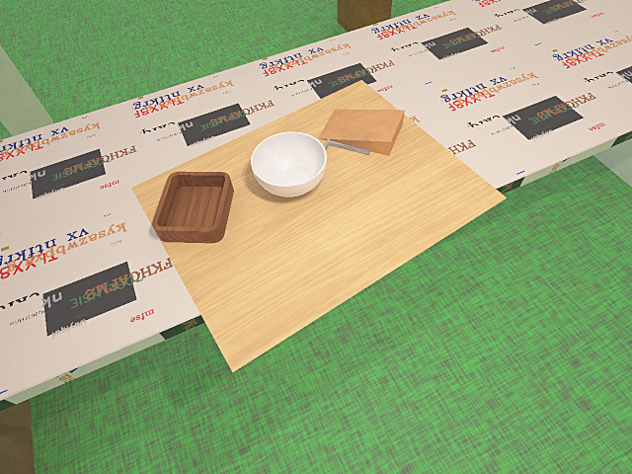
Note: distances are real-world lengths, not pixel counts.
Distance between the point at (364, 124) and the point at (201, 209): 319 millimetres
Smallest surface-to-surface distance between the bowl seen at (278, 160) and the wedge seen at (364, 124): 61 millimetres
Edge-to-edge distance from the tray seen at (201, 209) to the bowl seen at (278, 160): 40 millimetres
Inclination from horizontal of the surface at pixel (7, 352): 0 degrees
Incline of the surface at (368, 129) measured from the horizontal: 14 degrees
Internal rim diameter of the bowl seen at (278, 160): 114 millimetres
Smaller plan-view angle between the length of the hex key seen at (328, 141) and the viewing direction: 63 degrees
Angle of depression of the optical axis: 55 degrees
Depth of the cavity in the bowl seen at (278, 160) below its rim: 53 millimetres
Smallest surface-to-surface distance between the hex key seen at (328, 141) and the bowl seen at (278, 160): 31 millimetres
